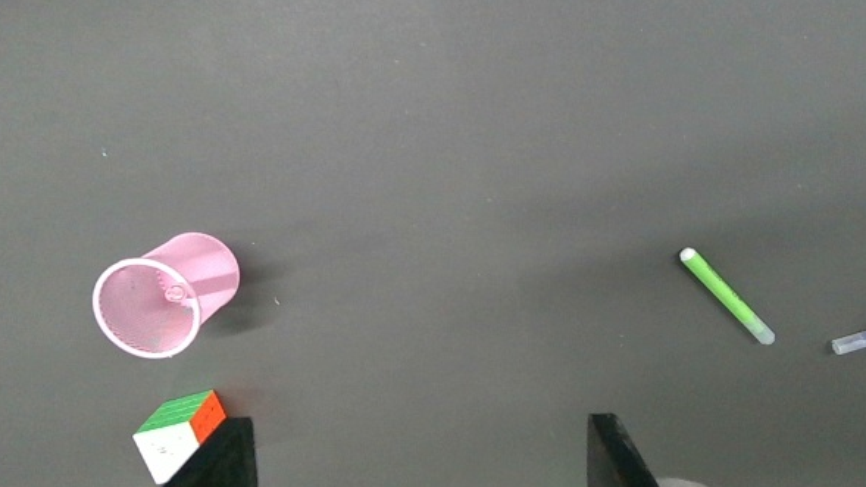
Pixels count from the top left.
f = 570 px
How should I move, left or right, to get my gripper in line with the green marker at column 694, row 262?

Right.

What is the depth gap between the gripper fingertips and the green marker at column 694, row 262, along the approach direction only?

37 centimetres.

